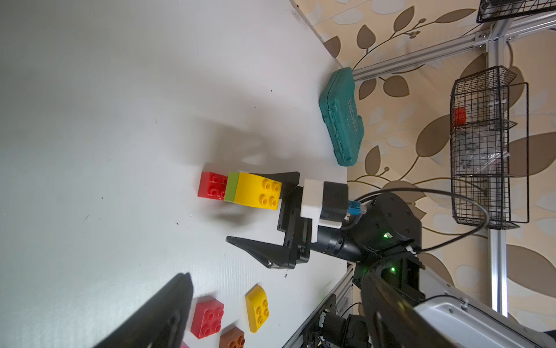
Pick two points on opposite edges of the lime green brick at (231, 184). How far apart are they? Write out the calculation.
Physical span ~ 3.3 cm
Edges: (228, 201), (235, 172)
Apparent span = sqrt((235 - 228)**2 + (201 - 172)**2) = 30 px
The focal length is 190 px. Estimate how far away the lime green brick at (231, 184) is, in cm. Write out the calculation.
Distance = focal length * physical span / apparent span = 190 * 3.3 / 30 = 20.9 cm
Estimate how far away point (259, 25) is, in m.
0.357
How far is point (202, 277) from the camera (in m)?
0.263
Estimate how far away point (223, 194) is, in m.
0.268
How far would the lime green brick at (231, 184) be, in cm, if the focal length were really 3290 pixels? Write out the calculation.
Distance = focal length * physical span / apparent span = 3290 * 3.3 / 30 = 361.9 cm
